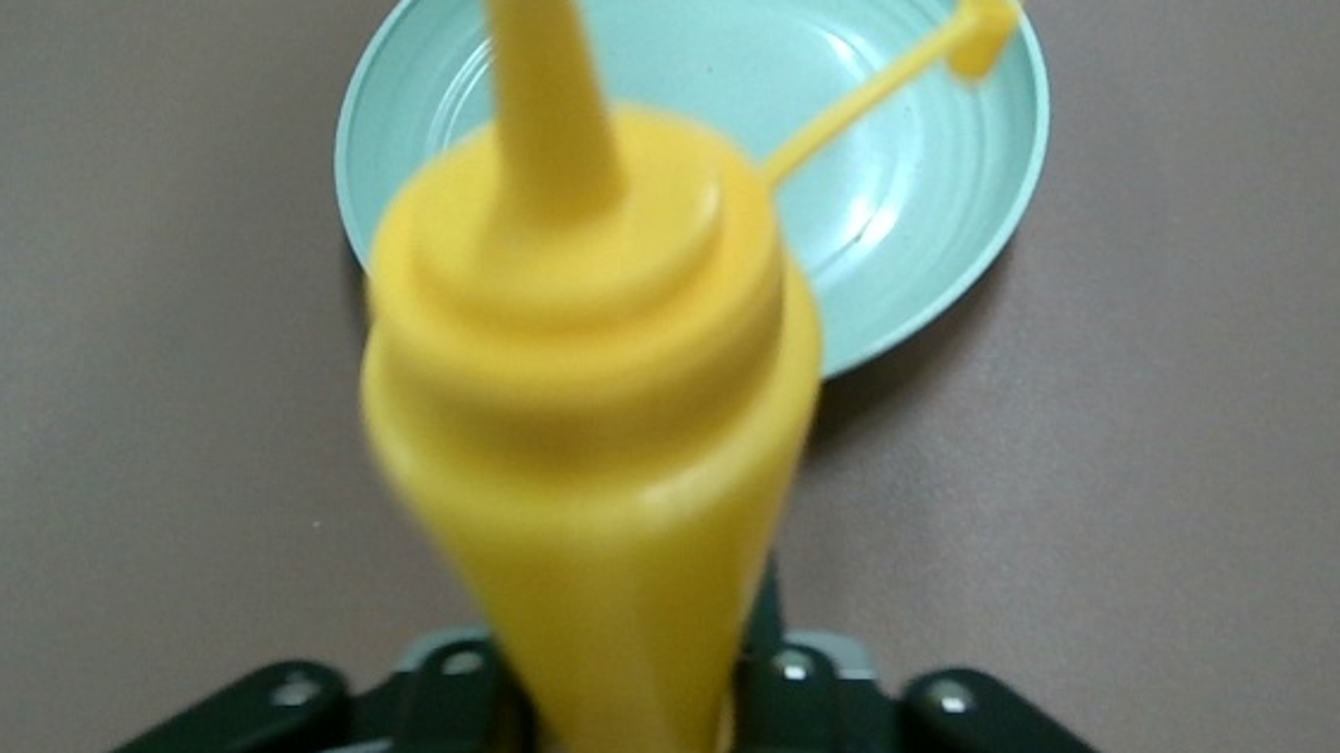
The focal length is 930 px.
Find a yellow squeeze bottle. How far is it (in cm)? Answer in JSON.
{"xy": [594, 356], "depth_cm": 8.5}
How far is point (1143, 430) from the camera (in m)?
0.221
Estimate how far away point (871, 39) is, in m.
0.289
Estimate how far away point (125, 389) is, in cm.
25.2
